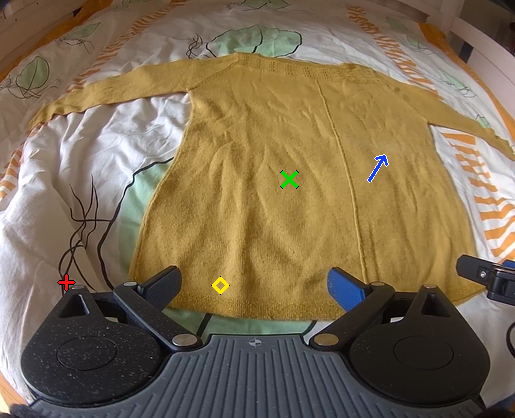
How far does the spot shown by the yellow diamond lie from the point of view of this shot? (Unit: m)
The depth is 0.191 m.
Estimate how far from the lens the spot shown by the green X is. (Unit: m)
About 0.246 m from the camera.
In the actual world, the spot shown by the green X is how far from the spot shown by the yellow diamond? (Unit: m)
It comes to 0.127 m.
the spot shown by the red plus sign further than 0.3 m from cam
no
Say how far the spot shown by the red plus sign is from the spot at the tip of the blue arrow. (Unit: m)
0.368 m or so.
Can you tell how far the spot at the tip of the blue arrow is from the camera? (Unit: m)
It's 0.267 m away.
